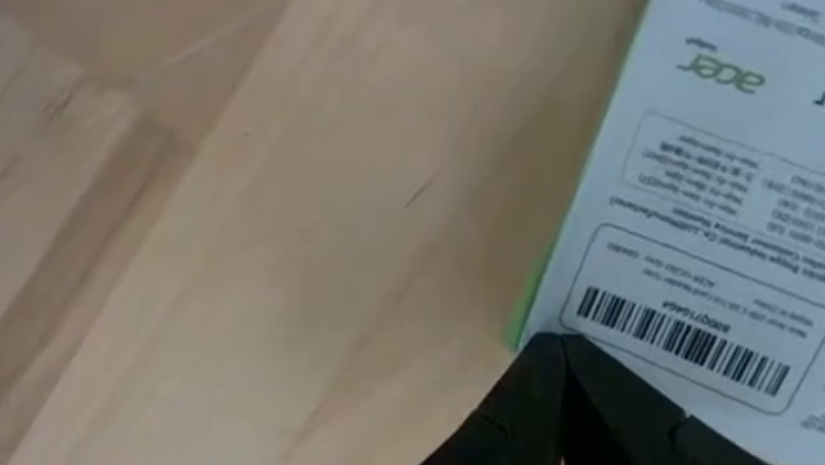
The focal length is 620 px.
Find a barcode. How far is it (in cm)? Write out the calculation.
Position in the image: (681, 338)
Edges: (583, 298), (783, 382)
Size in pixels = sqrt((783 - 583)^2 + (382 - 298)^2) = 217 px
Real size ≈ 3.6 cm
Depth = focal length * real size / size in pixels = 620 * 3.6 / 217 = 10.3 cm
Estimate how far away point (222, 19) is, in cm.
10.7
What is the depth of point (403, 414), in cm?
11.9
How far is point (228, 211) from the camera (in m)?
0.113
